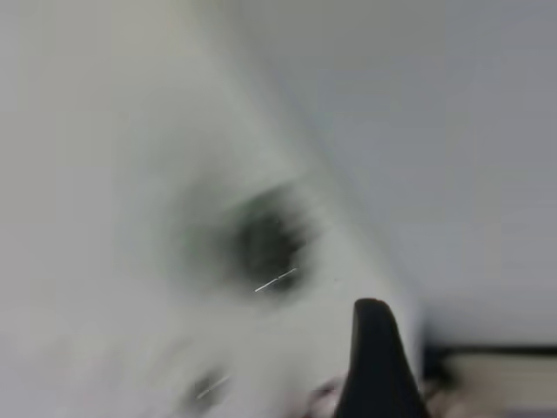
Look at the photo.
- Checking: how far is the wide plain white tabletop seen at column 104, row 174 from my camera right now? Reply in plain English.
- The range from the camera to the wide plain white tabletop seen at column 104, row 174 is 350 mm.
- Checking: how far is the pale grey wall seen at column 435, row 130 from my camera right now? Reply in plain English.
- The range from the camera to the pale grey wall seen at column 435, row 130 is 617 mm.
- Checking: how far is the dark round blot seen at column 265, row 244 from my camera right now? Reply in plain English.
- The range from the camera to the dark round blot seen at column 265, row 244 is 541 mm.
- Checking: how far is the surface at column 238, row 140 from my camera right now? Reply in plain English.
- The range from the camera to the surface at column 238, row 140 is 517 mm.
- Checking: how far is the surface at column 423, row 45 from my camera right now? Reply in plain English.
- The range from the camera to the surface at column 423, row 45 is 527 mm.
